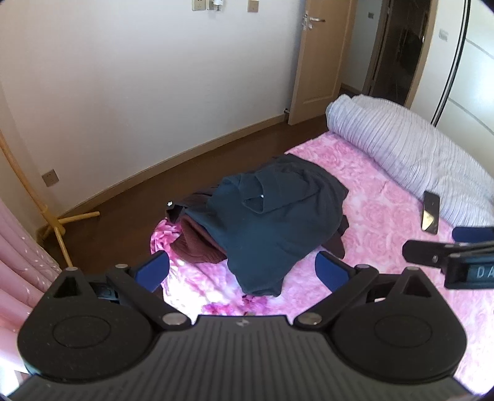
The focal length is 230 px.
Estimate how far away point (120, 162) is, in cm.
123.0
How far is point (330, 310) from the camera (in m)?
0.064
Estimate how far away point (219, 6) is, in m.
0.977
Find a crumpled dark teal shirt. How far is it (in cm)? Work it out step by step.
Pixel: (272, 213)
Edge pixels: (240, 174), (307, 254)
Size in the image = √((307 - 240)² + (254 - 174)²) = 104 px
Physical size ≈ 23.6 cm
Distance = focal length · physical size / size in the image = 230 · 23.6 / 104 = 52.2 cm
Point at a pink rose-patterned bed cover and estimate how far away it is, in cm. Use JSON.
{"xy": [386, 216], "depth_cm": 63.8}
